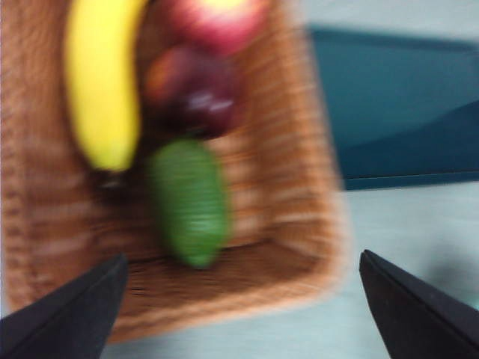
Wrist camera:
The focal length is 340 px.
Laterally, the red apple at (221,26) lies away from the gripper tips by 17 millimetres left.
Relative to my fingers, the banana at (102,26) is on my left.
The gripper's remaining advance to be level with the red apple at (221,26) is 149 millimetres.
The estimated depth of the brown wicker basket at (283,258) from the camera is 241 millimetres.
